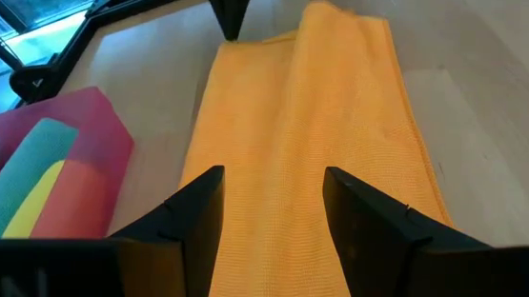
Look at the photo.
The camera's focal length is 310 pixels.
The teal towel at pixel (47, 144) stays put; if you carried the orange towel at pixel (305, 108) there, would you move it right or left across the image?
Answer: Left
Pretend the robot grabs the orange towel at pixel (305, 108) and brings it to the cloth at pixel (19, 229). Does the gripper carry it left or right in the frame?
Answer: Left
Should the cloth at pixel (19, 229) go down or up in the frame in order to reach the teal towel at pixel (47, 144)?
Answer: Up
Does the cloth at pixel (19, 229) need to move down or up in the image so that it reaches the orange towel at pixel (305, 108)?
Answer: Up
